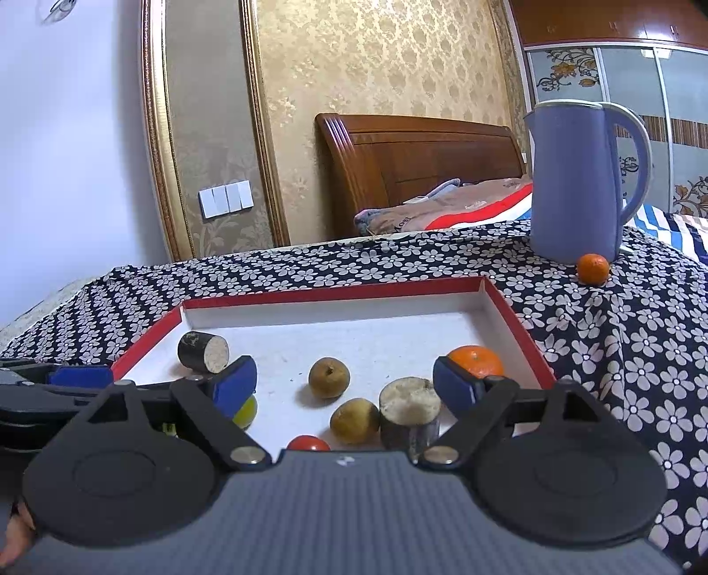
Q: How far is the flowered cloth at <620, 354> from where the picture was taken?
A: approximately 17.3 centimetres
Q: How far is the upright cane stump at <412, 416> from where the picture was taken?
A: approximately 14.1 centimetres
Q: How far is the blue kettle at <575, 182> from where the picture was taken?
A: approximately 35.5 centimetres
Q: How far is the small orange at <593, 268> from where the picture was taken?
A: approximately 30.6 centimetres
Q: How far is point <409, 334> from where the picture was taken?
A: approximately 28.1 centimetres
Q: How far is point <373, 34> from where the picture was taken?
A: approximately 127.1 centimetres
